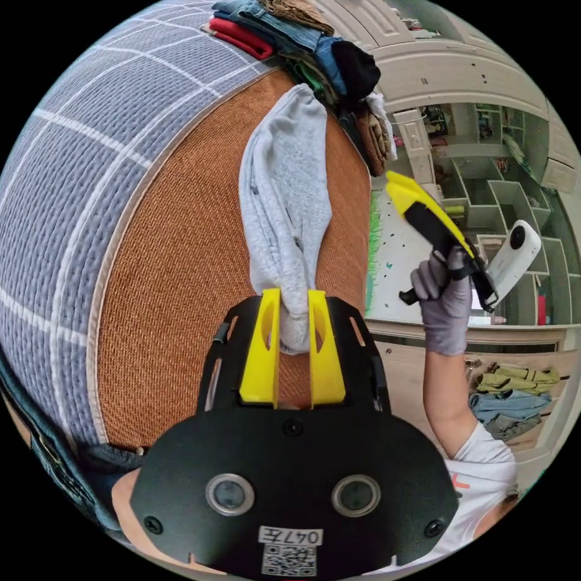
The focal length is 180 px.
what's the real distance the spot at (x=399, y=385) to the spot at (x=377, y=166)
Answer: Just about 2250 millimetres.
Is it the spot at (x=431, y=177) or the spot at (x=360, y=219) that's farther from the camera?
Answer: It would be the spot at (x=431, y=177).
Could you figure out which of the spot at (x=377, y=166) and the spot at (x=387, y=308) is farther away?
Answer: The spot at (x=387, y=308) is the more distant one.
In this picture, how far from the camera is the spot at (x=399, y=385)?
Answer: The camera is 1681 millimetres from the spot at (x=399, y=385).
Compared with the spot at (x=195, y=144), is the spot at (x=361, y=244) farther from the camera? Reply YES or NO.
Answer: YES
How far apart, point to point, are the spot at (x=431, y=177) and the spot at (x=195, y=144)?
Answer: Somewhere around 3310 millimetres.
